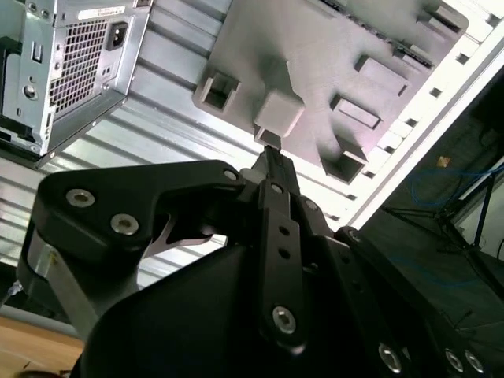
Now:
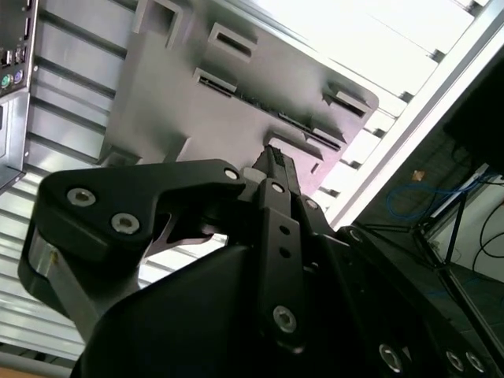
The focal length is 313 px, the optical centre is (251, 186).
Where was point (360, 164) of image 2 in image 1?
[440, 93]
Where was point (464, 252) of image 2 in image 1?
[489, 238]
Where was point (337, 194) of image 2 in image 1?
[414, 123]
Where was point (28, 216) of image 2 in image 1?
[120, 147]
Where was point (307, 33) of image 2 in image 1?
out of view
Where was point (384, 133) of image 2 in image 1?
[467, 59]
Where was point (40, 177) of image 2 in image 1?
[139, 104]
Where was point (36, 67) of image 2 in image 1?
out of view
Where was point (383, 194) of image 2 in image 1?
[408, 181]
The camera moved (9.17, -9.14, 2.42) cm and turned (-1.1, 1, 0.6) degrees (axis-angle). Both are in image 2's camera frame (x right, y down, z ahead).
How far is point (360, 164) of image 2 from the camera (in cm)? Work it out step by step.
In image 1: (440, 93)
Lens distortion: small
Corrected for the turn = (440, 93) rotated by (1.1, -1, -0.6) degrees = (433, 85)
Shift in y = 85 - 164 = -79 px
Pixels from centre = 85 - 186 = -101 px
Depth = (focal length · move down - pixels from centre · move ahead) / shift = (313 · (-9.14) - (-101) · 2.42) / (-79) = (-2860.82 - (-244.42)) / (-79) = -2616.4 / (-79) = 33.1 cm
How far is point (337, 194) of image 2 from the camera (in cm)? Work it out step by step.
In image 1: (414, 123)
Lens distortion: small
Corrected for the turn = (414, 123) rotated by (1.1, -1, -0.6) degrees = (407, 116)
Shift in y = 116 - 194 = -78 px
Pixels from centre = 116 - 186 = -70 px
Depth = (focal length · move down - pixels from centre · move ahead) / shift = (313 · (-9.14) - (-70) · 2.42) / (-78) = (-2860.82 - (-169.4)) / (-78) = -2691.42 / (-78) = 34.5 cm
